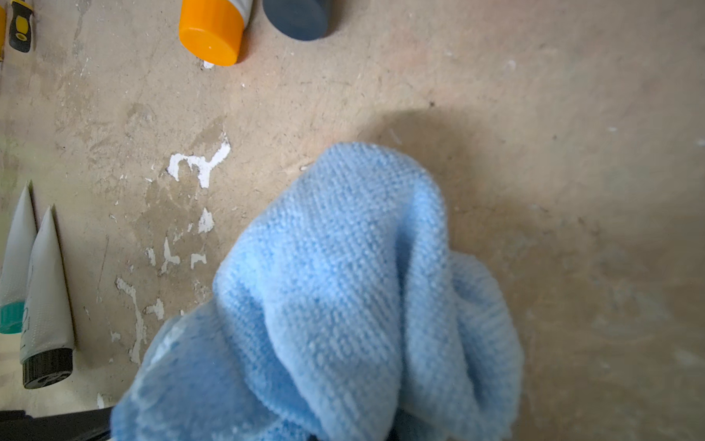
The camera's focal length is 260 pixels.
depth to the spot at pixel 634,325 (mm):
73
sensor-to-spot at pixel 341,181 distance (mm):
75
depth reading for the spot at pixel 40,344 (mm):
213
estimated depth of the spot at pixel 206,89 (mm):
162
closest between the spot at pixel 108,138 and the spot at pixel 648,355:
spot at pixel 648,355
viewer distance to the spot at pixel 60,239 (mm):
261
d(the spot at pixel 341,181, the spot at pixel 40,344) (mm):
312
